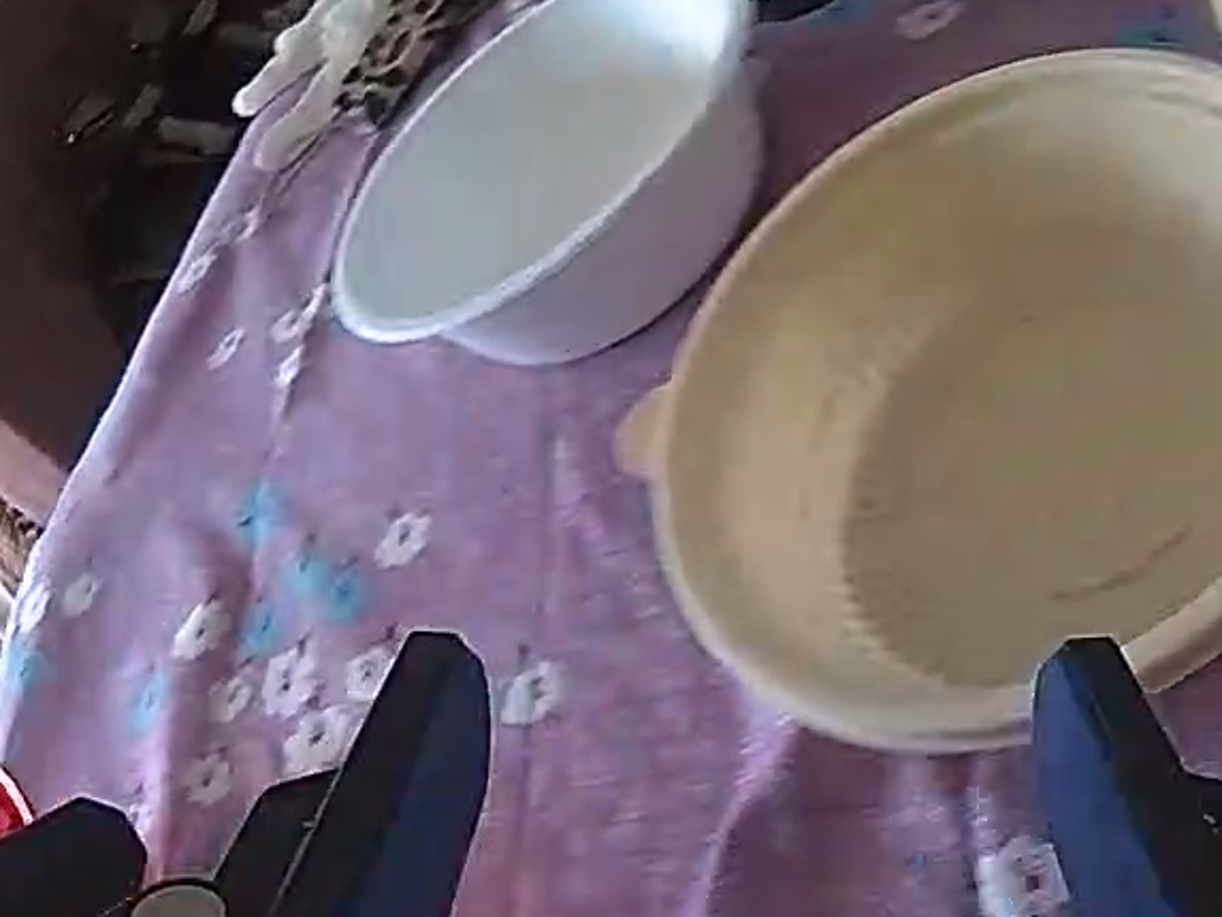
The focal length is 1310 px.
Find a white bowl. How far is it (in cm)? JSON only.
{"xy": [553, 175], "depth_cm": 43.6}
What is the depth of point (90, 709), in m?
0.43
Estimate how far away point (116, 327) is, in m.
1.47
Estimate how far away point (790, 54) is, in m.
0.43
